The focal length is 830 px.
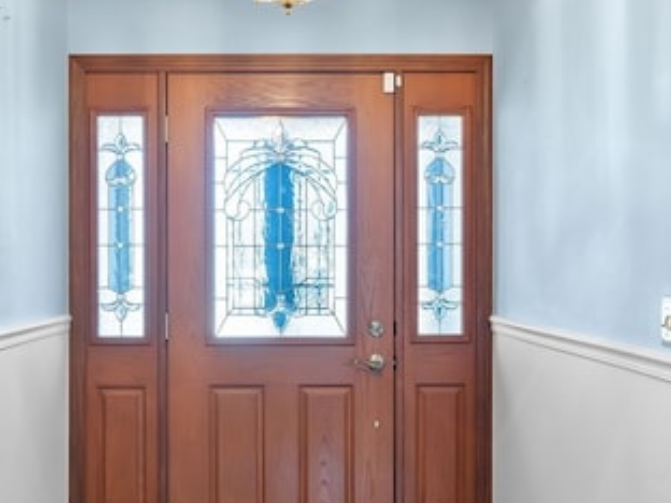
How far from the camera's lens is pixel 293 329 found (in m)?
3.53

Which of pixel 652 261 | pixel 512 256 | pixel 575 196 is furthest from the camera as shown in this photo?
pixel 512 256

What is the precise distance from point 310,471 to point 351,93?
5.29ft

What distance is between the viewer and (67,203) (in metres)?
3.39

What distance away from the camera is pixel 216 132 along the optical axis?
3519 mm

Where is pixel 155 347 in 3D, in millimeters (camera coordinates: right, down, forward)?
(-758, 403, 3456)

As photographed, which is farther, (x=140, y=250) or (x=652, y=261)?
(x=140, y=250)

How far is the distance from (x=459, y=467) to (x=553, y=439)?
85cm

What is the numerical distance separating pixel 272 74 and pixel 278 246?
0.73 meters

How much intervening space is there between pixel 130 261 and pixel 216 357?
548 mm

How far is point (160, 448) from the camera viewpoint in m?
3.45

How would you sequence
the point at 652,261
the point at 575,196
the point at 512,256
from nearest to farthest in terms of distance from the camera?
the point at 652,261, the point at 575,196, the point at 512,256

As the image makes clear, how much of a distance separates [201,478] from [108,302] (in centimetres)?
84

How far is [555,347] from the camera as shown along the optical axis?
8.99 feet

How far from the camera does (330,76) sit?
3542 millimetres

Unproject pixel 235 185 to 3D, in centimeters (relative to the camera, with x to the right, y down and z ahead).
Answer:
(-43, -28, 352)

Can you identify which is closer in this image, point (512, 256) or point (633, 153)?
point (633, 153)

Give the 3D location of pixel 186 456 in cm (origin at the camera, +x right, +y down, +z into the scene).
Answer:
(-63, 86, 345)

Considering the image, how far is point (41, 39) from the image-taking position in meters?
3.06

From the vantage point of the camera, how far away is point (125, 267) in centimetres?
347

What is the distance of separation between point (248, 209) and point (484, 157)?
1018 millimetres

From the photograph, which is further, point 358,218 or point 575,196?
point 358,218

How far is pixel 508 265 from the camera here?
131 inches
